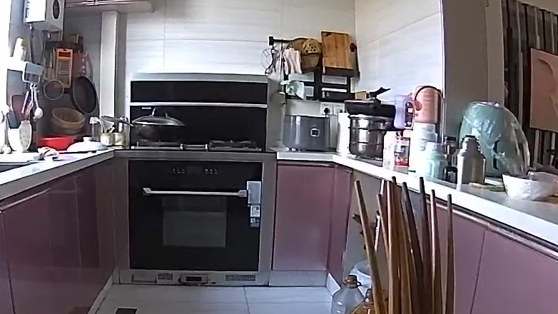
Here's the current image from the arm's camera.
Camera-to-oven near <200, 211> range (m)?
Roughly 2.44 m.
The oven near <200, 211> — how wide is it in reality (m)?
Roughly 0.85 m.
